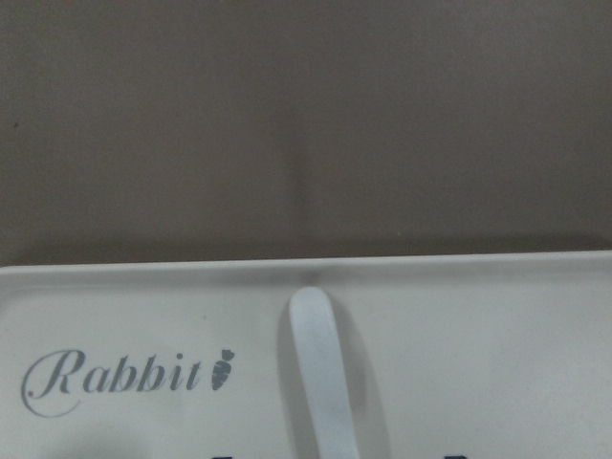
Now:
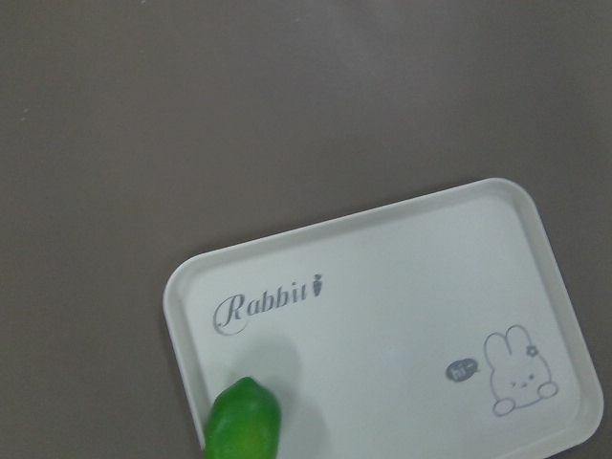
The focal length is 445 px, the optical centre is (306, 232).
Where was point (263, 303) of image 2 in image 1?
[115, 377]
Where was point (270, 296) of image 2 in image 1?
[130, 368]
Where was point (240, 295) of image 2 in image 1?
[78, 353]
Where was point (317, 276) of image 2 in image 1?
[227, 354]
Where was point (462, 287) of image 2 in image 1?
[498, 443]
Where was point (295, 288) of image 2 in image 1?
[179, 364]
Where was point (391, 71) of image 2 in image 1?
out of view
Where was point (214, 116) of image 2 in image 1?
[119, 14]
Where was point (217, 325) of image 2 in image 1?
[26, 394]
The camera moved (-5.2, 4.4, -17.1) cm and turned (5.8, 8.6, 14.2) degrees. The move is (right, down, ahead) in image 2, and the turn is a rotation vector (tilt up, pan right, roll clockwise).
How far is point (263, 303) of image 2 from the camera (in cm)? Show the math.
Same point in image 1: (115, 377)
Lens distortion: small
Corrected for the turn = (115, 377) rotated by (-5.8, -8.6, -14.2) degrees = (73, 499)
Disparity in y = 499 − 303 = 196 px
Pixels from centre = 499 − 232 = 267 px
Depth = (focal length × move down − pixels from centre × move ahead) ÷ disparity = (445 × 4.4 − 267 × (-17.1)) ÷ 196 = (1958 − (-4565.7)) ÷ 196 = 6523.7 ÷ 196 = 33.3 cm
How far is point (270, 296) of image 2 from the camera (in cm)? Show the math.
Same point in image 1: (130, 368)
Lens distortion: small
Corrected for the turn = (130, 368) rotated by (-5.8, -8.6, -14.2) degrees = (89, 484)
Disparity in y = 484 − 296 = 188 px
Pixels from centre = 484 − 232 = 252 px
Depth = (focal length × move down − pixels from centre × move ahead) ÷ disparity = (445 × 4.4 − 252 × (-17.1)) ÷ 188 = (1958 − (-4309.2)) ÷ 188 = 6267.2 ÷ 188 = 33.3 cm
